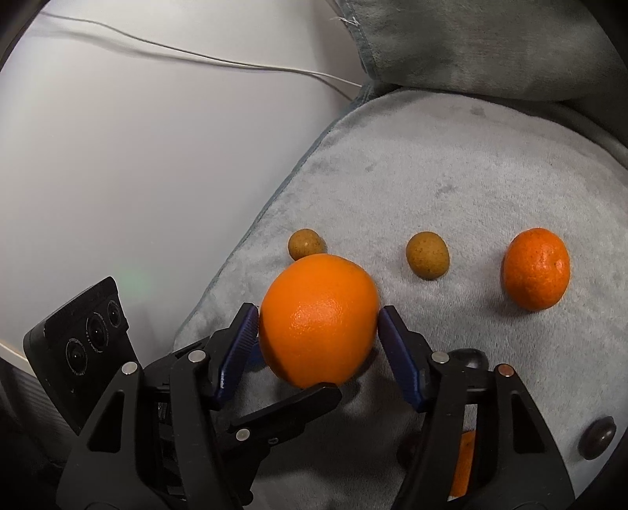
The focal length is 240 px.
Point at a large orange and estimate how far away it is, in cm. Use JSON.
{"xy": [319, 310], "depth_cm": 10.4}
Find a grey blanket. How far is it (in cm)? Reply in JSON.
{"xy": [476, 172], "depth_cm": 13.5}
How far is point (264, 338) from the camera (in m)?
0.11
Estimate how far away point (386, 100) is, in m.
0.21
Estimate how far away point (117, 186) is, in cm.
15.6
